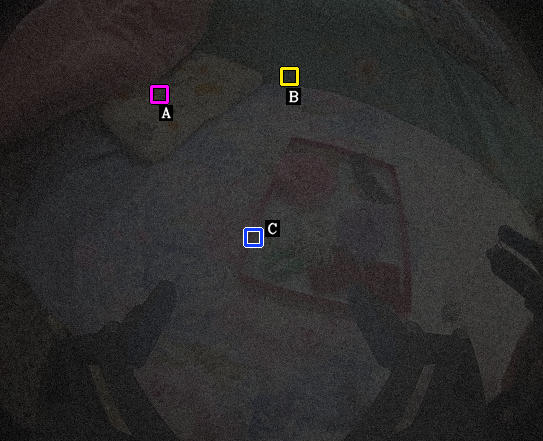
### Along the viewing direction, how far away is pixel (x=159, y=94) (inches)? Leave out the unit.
15.3

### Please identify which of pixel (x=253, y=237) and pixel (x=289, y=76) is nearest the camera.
pixel (x=253, y=237)

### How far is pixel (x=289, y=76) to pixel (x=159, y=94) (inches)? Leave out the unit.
14.7

